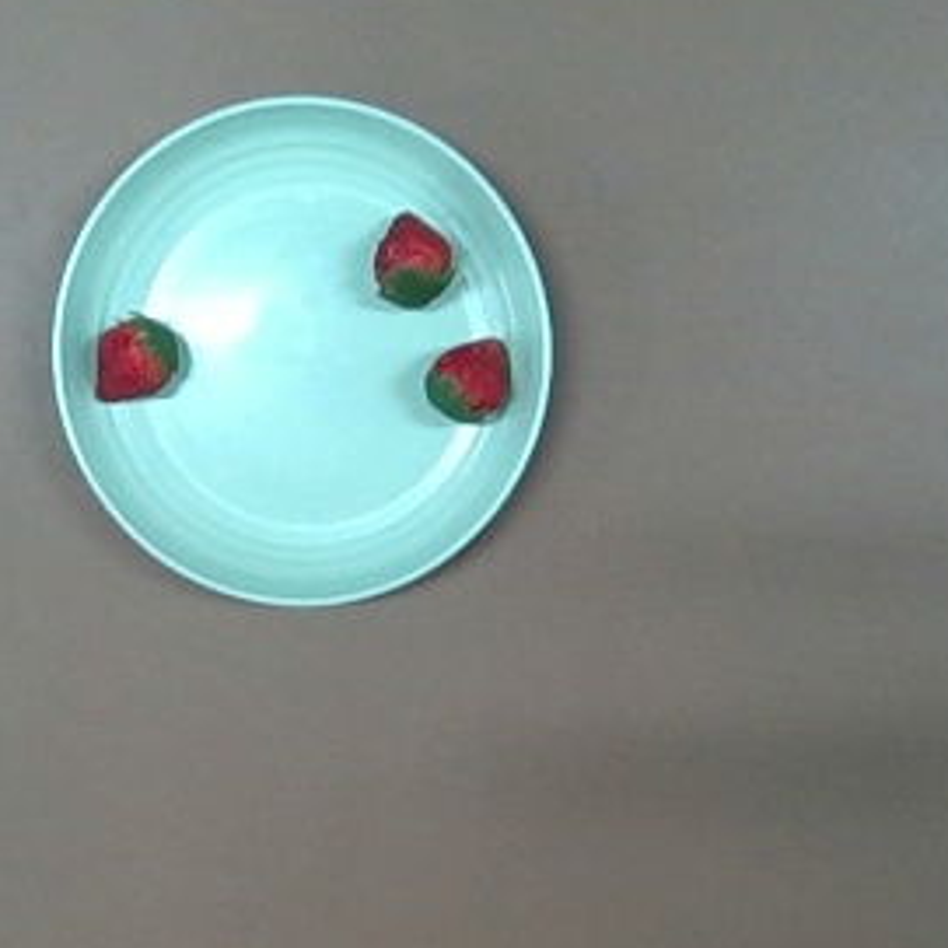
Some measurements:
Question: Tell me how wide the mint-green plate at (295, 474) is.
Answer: The mint-green plate at (295, 474) is approximately 19.9 cm in width.

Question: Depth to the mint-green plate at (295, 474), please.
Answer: In this image, the depth of the mint-green plate at (295, 474) is roughly 56.8 cm.

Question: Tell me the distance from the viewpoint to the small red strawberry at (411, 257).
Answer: Measured from the camera, the small red strawberry at (411, 257) is 52.1 cm away.

